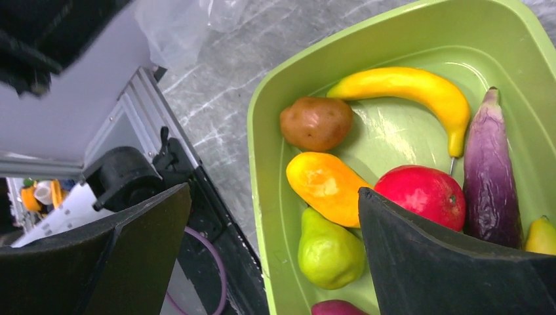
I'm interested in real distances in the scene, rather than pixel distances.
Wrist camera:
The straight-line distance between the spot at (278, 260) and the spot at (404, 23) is 27.6 cm.
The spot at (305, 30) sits 40.8 cm from the camera.
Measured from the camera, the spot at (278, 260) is 31.4 cm away.
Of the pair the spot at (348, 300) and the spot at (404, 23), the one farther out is the spot at (348, 300).
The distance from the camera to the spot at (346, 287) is 32.7 cm.
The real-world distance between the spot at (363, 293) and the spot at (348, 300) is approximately 2.0 cm.
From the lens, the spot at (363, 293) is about 31.8 cm away.
